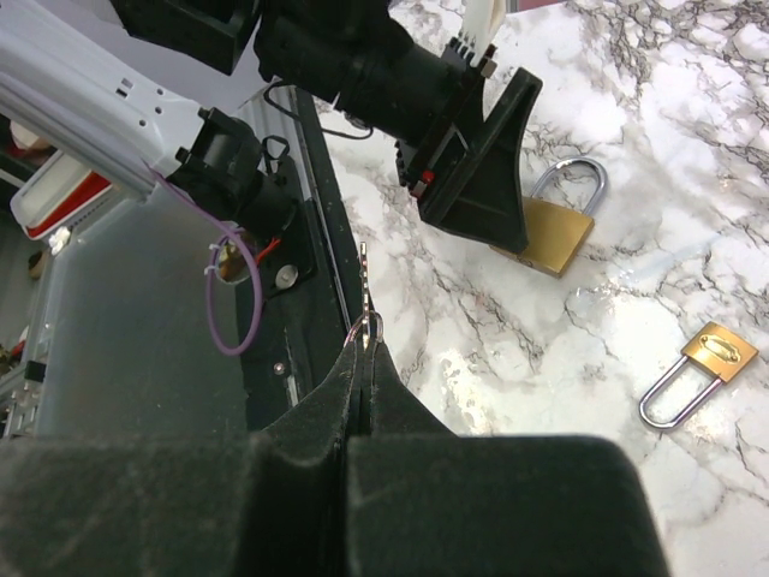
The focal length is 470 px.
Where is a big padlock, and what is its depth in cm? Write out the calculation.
Position in the image: (559, 228)
Endpoints: (530, 197), (591, 230)
Span in the image = sqrt((591 - 530)**2 + (230 - 197)**2) = 69 px
Actual span ~ 5.6 cm
Distance from the camera = focal length * actual span / span in the image = 470 * 5.6 / 69 = 38.1 cm
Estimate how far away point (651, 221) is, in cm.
34.0
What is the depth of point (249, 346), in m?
0.50
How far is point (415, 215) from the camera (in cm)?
46.0
